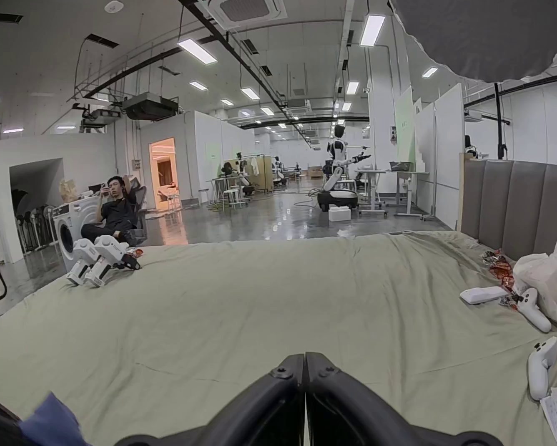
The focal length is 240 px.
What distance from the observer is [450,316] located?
0.38 m

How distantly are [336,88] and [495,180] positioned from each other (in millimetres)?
7186

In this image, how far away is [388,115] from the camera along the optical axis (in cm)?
499.1

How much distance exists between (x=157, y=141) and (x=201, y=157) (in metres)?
1.71

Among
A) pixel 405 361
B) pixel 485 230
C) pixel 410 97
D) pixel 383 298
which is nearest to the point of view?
pixel 405 361

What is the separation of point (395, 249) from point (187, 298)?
0.71m

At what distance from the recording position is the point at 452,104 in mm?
2031

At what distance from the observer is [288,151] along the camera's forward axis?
688.7 cm

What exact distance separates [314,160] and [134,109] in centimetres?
547.0

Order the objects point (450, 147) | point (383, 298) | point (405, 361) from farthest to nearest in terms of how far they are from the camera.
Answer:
point (450, 147)
point (383, 298)
point (405, 361)

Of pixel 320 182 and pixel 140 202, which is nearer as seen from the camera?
pixel 140 202

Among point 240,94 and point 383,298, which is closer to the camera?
point 383,298

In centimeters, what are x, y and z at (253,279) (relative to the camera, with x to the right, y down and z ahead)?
(-7.7, 16.5, 68.8)

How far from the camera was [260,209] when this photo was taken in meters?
5.13

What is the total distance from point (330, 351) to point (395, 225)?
2.94 metres

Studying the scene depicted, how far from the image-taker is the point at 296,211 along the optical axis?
14.811 feet

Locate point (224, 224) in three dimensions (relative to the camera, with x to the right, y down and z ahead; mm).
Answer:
(-962, 10, 4179)

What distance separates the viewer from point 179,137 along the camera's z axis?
6.61m

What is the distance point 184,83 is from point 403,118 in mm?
6473

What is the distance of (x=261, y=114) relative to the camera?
7.21 metres

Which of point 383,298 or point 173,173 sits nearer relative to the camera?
point 383,298

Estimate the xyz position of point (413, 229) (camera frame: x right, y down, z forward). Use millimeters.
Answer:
(1699, 50, 2666)

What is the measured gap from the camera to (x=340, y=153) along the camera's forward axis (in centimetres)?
385.8
